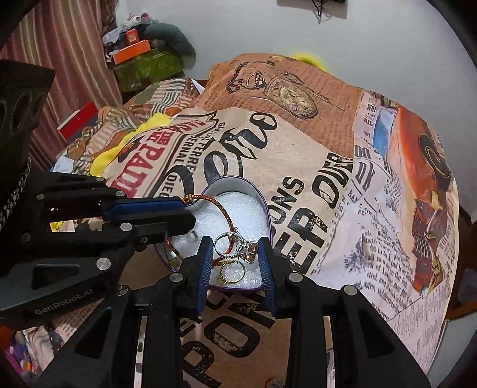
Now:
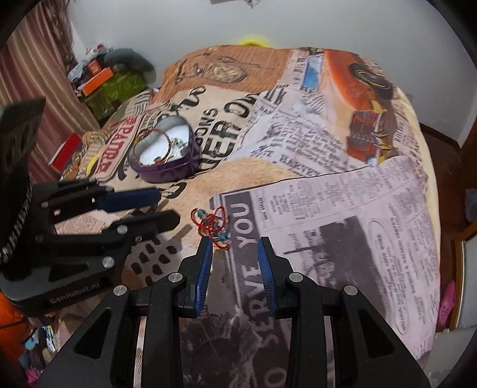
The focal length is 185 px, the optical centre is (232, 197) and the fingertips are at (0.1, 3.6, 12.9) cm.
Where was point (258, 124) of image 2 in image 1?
[345, 222]
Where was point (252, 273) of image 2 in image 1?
out of view
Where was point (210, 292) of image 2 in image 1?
out of view
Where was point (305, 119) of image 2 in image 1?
[384, 217]
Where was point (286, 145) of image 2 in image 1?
[379, 287]
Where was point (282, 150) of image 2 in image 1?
[374, 296]
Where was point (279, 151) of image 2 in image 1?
[371, 297]
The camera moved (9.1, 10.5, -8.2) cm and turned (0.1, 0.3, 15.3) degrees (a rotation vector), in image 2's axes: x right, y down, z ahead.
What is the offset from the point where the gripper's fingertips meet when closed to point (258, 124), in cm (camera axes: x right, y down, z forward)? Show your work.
Match in image 1: (345, 222)
Lens distortion: too large to triangulate
Depth by eye ≈ 26.4 cm
Right of the camera ≈ 4.0 cm
Down from the camera ≈ -11.0 cm
Offset = (right, down, depth) - fingertips = (4.0, -11.0, 26.4) - (0.1, 3.6, 12.9) = (3.9, -14.6, 13.5) cm
Between the fingers? no
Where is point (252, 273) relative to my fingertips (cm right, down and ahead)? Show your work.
Match in image 1: out of view, so can't triangulate
Depth by eye ≈ 12.6 cm
Right of the camera ≈ 1.5 cm
Down from the camera ≈ 5.5 cm
Offset = (right, down, depth) - fingertips = (1.5, 5.5, 12.6) - (0.1, 3.6, 12.9) = (1.4, 1.9, -0.3) cm
Between the fingers? maybe
